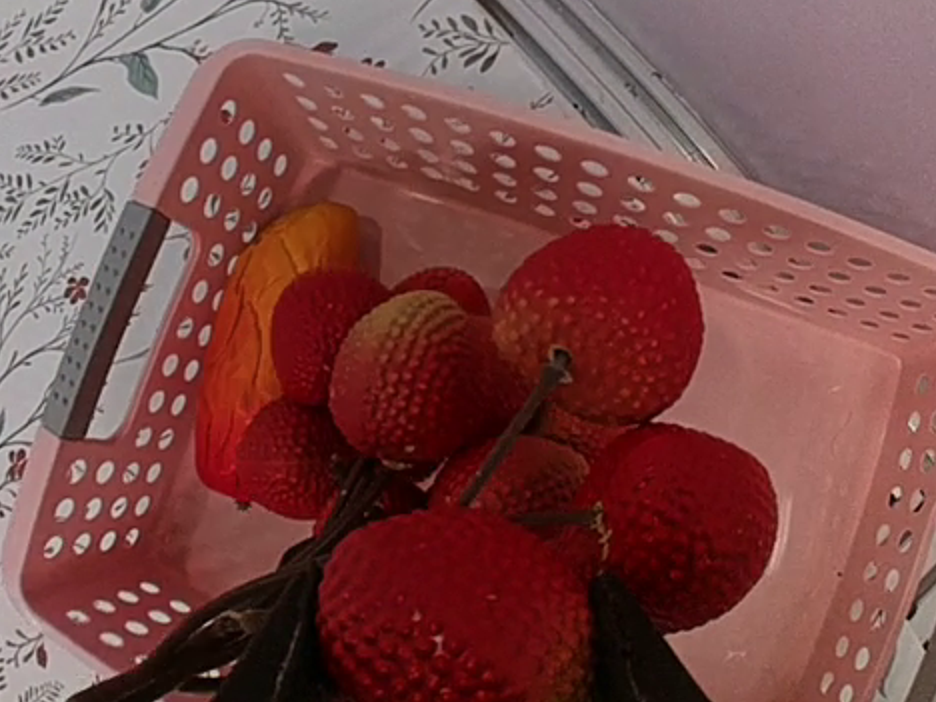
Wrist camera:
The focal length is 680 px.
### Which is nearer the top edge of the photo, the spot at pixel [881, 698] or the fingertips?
the fingertips

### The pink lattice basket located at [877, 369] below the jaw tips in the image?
no

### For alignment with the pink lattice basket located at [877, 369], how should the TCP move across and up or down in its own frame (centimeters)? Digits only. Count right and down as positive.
[17.2, 5.4]

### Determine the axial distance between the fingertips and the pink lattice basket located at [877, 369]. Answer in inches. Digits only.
5.1

